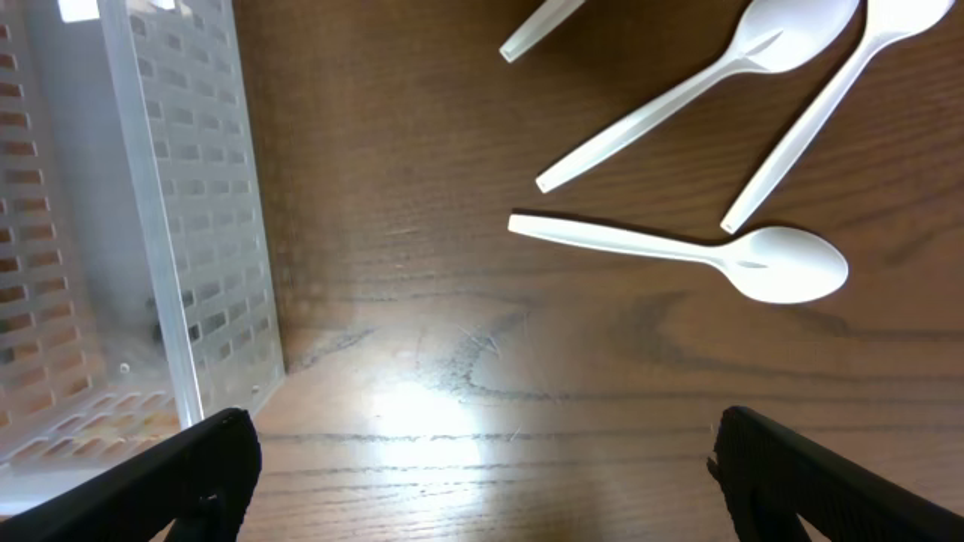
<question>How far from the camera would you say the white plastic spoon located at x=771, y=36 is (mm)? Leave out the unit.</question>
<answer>218</answer>
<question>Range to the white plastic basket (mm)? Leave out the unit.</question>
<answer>260</answer>
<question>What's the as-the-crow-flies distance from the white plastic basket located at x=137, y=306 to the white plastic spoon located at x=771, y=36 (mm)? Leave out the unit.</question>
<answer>341</answer>
